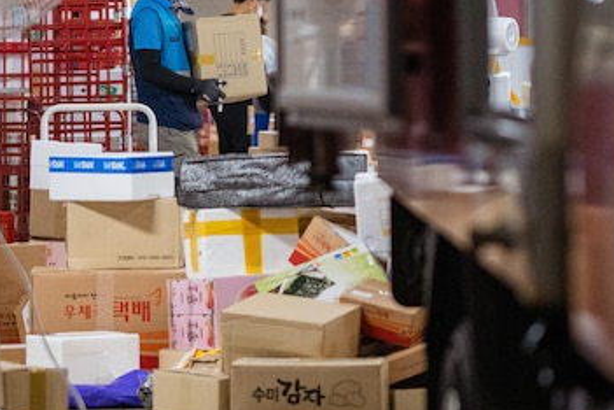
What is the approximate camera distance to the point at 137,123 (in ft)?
42.3

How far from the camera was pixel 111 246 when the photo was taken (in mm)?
8215

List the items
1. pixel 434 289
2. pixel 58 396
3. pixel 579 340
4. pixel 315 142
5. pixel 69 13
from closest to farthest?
pixel 579 340 → pixel 434 289 → pixel 315 142 → pixel 58 396 → pixel 69 13

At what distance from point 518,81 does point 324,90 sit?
217 inches

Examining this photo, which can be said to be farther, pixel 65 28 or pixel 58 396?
pixel 65 28

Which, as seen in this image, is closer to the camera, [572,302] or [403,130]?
[572,302]

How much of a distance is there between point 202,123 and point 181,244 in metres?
2.10

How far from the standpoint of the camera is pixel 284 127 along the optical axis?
5.35m

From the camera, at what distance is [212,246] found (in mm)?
8279

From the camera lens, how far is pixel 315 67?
15.1 ft

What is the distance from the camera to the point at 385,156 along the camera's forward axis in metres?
4.28

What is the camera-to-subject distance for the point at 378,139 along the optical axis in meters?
4.03

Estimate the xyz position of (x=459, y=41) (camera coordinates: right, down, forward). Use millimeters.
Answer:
(250, -270, 3216)

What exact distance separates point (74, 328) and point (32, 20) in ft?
10.5

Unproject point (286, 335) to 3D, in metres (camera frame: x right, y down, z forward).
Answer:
(-0.08, 0.47, 7.01)

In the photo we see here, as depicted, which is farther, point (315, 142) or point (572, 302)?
point (315, 142)

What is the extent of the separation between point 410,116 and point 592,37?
1.13 meters

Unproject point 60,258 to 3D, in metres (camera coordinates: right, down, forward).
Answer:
(-1.22, 0.27, 9.57)

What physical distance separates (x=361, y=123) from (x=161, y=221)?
178 inches

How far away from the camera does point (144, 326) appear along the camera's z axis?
26.6 ft

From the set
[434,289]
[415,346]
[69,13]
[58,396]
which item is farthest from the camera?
[69,13]

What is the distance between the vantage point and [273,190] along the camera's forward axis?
826 cm

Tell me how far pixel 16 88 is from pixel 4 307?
16.2ft
